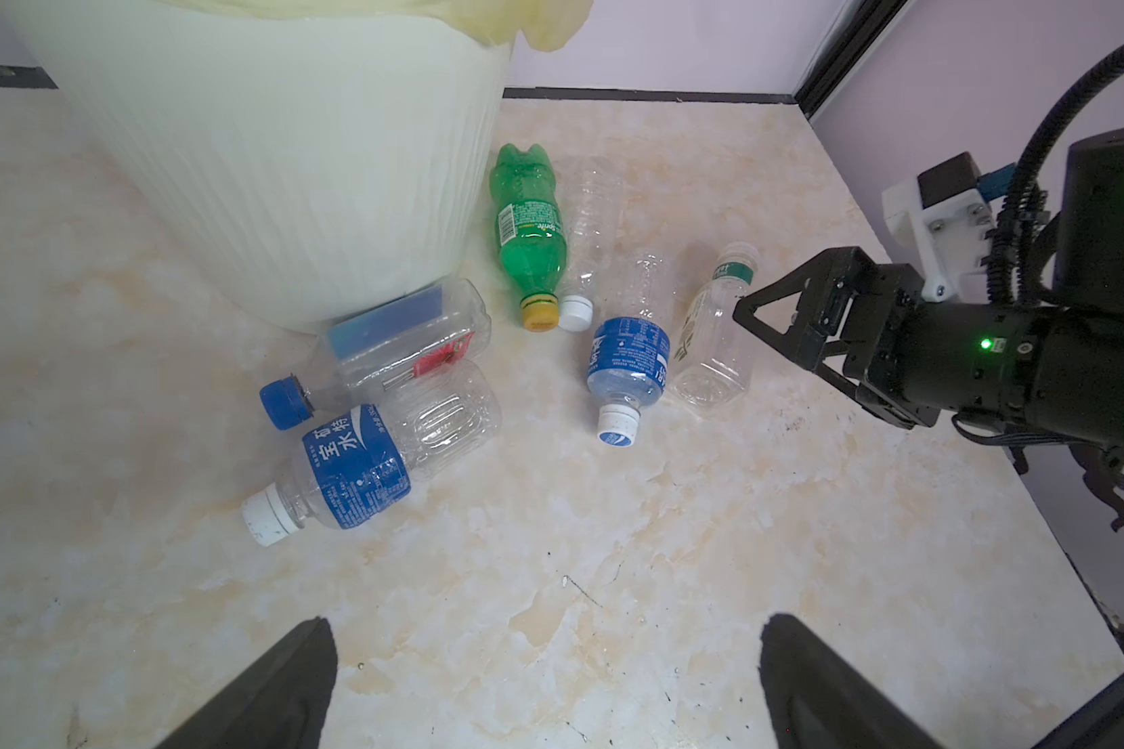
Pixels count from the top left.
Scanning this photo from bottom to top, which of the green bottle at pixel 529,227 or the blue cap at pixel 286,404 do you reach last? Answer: The green bottle
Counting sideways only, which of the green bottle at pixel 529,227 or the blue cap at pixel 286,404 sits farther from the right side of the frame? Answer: The blue cap
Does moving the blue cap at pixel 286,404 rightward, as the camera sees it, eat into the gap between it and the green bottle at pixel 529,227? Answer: Yes
